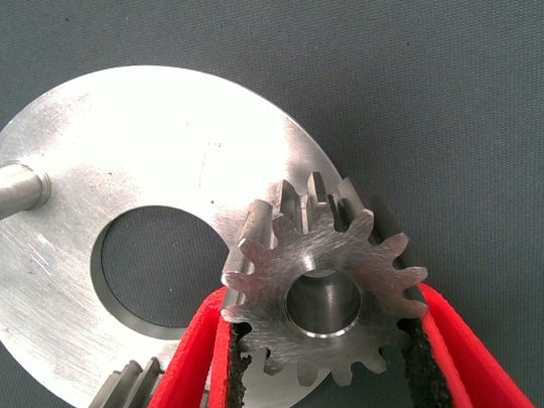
Based on this photo, what's the distance between the spot at pixel x=258, y=222 and the spot at pixel x=328, y=246? Use mm. No need to be exact. Format: JSON -> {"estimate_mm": 16}
Distance of the spot at pixel x=529, y=138 from the lens? Use mm. No need to be exact. Format: JSON -> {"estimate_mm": 121}
Which sits in front relative to the camera, the spot at pixel x=328, y=246 or the spot at pixel x=47, y=336? Format: JSON -> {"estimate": "spot at pixel x=328, y=246"}
Please compare the spot at pixel x=258, y=222 and the spot at pixel x=98, y=187 and say which is nearer to the camera. Format: JSON -> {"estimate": "spot at pixel x=258, y=222"}
Any idea how far the spot at pixel x=47, y=336 is from the spot at pixel x=98, y=187? Use mm. No need to be exact. Format: JSON -> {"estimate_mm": 63}
